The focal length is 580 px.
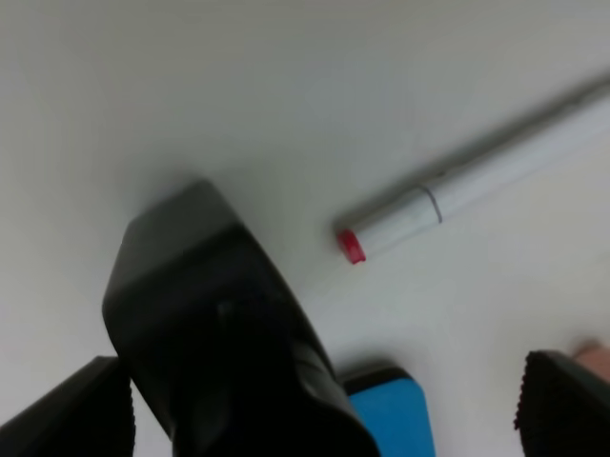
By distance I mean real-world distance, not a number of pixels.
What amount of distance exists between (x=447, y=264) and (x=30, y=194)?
0.156 m

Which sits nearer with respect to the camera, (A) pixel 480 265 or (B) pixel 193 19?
(B) pixel 193 19

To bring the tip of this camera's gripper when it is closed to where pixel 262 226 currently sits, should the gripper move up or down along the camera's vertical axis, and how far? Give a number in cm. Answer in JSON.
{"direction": "up", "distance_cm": 3.2}

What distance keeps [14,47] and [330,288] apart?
13.5 centimetres

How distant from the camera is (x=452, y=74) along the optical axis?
215 mm

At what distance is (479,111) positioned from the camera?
0.220 meters

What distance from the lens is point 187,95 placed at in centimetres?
19.6

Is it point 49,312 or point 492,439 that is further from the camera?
point 492,439

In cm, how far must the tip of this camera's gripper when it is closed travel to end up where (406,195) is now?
9.9

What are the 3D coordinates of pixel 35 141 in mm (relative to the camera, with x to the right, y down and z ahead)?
(-90, -30, 191)

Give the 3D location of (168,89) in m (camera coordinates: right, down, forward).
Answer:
(-0.048, -0.048, 0.195)

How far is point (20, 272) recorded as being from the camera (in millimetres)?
199

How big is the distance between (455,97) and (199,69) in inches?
3.70

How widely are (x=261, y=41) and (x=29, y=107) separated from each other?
0.257 feet

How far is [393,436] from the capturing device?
227 mm

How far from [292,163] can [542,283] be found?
0.396ft

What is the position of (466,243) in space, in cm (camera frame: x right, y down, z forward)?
(6.3, 0.5, 23.4)

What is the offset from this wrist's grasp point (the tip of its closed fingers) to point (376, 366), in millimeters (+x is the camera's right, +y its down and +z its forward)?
(23, 24, 108)

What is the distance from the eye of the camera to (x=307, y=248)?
218 millimetres

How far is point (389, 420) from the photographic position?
0.225 meters

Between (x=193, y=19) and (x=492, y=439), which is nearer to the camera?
(x=193, y=19)

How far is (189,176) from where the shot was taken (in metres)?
0.203

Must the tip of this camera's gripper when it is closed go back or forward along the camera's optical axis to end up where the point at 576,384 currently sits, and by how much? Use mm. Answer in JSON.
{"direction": "back", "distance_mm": 22}

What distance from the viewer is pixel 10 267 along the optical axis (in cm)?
19.8
